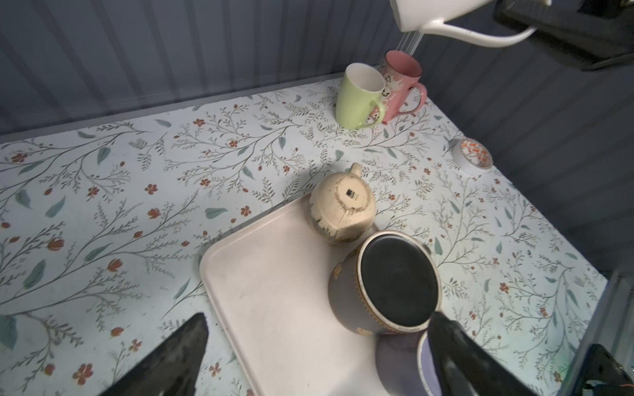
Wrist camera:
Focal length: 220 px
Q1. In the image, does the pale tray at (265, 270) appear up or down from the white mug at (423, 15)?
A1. down

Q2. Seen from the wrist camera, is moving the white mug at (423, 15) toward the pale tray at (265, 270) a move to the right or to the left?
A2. left

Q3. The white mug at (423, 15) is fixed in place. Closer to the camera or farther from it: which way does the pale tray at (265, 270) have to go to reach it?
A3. closer

